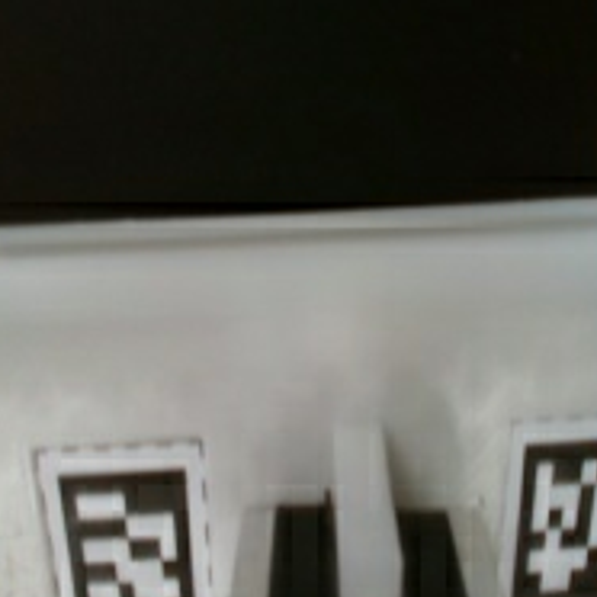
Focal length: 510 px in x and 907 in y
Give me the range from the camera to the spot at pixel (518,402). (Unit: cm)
Approximately 10.6 cm.

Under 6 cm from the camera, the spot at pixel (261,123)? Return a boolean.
False

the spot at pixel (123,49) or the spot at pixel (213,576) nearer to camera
The spot at pixel (123,49).

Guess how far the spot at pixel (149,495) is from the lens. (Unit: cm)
Roughly 11.1 cm.

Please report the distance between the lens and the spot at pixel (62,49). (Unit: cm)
Its depth is about 8.5 cm.

